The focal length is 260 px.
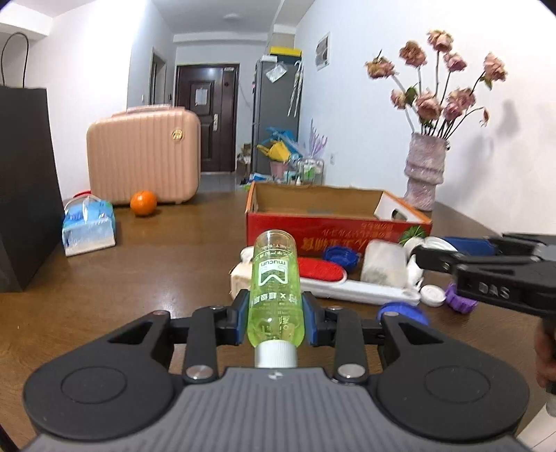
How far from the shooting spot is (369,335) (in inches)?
3.61

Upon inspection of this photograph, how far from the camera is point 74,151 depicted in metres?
2.169

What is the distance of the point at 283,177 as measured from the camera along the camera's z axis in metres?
2.679

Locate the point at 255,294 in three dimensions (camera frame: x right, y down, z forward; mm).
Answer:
(-11, 34, 139)

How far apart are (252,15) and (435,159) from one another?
12.371 ft

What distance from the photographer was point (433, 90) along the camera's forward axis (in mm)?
821

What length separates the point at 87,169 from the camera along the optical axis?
2293 mm

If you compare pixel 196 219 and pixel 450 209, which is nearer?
pixel 196 219

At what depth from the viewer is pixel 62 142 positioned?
6.825ft

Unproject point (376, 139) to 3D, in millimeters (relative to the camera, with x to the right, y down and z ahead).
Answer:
(586, -545, 1381)

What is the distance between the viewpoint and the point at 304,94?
2.715 meters

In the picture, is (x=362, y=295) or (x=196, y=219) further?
(x=196, y=219)

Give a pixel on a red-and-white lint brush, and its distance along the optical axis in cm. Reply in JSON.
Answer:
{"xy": [334, 278], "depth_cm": 31.0}

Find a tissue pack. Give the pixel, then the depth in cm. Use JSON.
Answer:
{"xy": [88, 226], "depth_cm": 35.9}

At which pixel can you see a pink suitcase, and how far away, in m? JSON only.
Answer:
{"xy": [144, 156], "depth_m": 0.549}

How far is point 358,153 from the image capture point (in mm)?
1605

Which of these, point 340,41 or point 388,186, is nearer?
point 388,186

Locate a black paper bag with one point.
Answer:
[24,188]

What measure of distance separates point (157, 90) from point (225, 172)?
79.84 inches

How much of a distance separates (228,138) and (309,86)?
94.82 inches

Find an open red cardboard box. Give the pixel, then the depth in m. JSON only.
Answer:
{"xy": [334, 229], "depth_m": 0.395}

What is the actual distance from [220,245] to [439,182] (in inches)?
26.42

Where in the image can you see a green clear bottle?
(275, 285)
